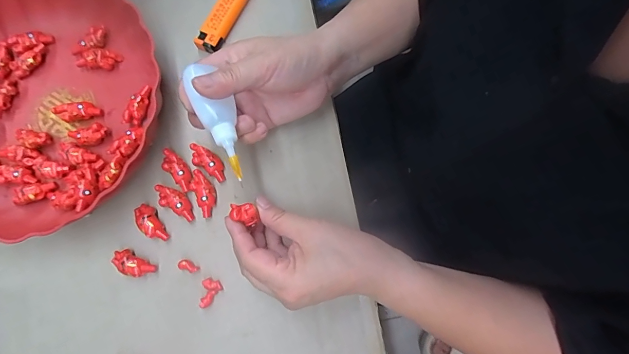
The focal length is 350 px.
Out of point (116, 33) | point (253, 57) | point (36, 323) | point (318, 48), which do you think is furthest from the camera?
point (116, 33)

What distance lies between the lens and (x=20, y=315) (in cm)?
32.0

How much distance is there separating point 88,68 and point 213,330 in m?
0.28

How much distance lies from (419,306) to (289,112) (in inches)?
7.34

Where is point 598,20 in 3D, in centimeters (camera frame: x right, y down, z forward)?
(13.4, -7.3, 16.7)

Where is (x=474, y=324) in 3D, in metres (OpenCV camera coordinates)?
(0.123, 0.114, 0.273)

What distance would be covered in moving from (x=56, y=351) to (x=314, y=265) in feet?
0.83

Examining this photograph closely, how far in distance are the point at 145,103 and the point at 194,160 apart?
7.5cm

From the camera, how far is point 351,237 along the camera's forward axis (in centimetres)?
26.5

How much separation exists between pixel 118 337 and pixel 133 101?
0.21 meters

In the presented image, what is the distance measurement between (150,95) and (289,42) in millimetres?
152

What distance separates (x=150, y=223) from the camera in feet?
1.03

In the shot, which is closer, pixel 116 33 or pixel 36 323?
pixel 36 323

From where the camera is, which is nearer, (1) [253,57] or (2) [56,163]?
(1) [253,57]

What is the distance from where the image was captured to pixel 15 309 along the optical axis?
321 mm

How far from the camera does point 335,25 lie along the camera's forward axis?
30.7 cm

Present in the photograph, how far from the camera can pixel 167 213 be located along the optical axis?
1.068 feet

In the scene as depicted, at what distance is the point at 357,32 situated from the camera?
12.34 inches

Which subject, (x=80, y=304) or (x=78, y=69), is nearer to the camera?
(x=80, y=304)

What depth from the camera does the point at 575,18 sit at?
0.566 feet

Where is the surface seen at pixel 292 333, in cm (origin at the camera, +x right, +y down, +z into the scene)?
(-1.9, 13.3, 30.1)

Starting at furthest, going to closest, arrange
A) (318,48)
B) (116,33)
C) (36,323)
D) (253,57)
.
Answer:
(116,33), (36,323), (318,48), (253,57)

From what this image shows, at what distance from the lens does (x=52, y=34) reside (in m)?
0.36
